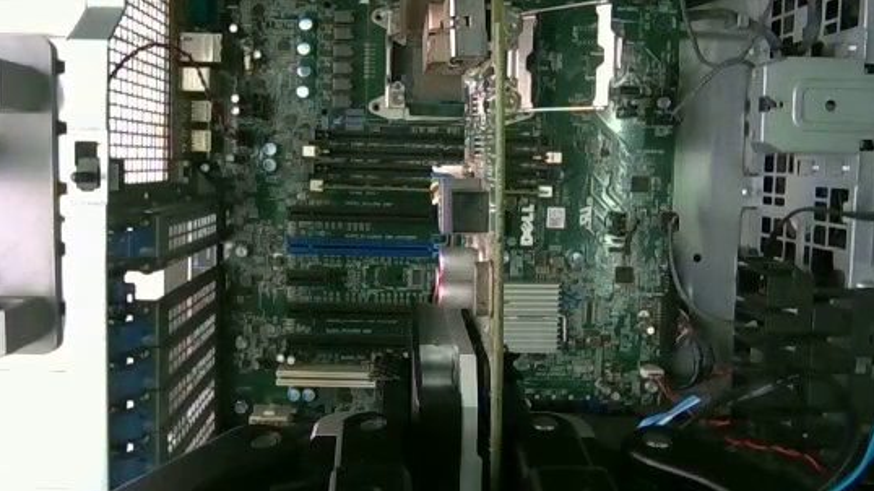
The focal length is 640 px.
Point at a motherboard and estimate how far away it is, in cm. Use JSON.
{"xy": [327, 134], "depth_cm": 39.5}
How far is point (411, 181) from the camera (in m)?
0.403
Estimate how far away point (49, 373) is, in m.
0.427
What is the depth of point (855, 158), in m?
0.335
